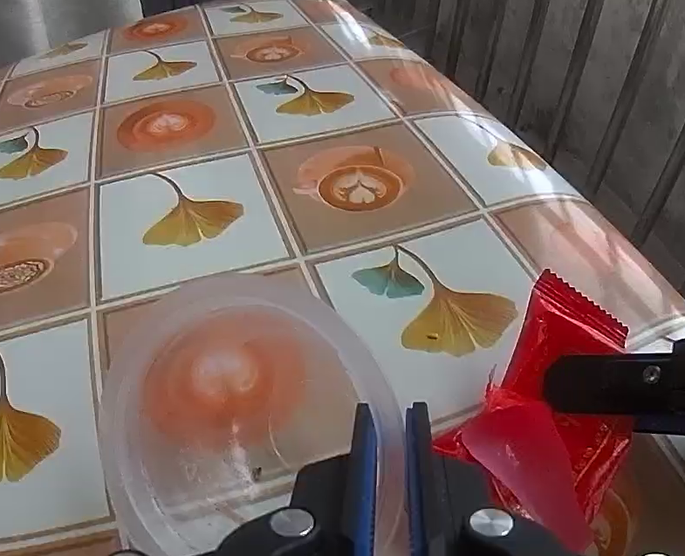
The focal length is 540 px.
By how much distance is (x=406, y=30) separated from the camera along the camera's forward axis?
1502 mm

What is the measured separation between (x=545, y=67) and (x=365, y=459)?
119.2cm

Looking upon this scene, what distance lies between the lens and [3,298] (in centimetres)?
22.6

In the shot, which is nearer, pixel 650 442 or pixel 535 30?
pixel 650 442

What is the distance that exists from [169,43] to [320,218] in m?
0.285

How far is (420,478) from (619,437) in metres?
0.091

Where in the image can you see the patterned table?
(42, 223)

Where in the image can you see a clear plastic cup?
(243, 407)

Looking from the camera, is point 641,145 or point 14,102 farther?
point 641,145

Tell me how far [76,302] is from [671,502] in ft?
0.871

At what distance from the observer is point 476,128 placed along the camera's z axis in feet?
1.109

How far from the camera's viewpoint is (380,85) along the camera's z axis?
0.377 meters

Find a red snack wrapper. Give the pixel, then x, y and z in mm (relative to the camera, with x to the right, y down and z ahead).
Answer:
[553,329], at (67, 16, 160)

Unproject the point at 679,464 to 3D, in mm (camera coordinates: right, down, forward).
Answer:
(132, 74, 172)

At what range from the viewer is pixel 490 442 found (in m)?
0.144

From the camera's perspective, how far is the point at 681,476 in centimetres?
16.9

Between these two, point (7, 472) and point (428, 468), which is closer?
point (428, 468)

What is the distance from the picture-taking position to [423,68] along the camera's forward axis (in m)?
0.410

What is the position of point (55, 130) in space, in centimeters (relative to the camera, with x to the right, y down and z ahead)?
(-20.5, -10.4, 33.1)

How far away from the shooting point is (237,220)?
0.889 feet
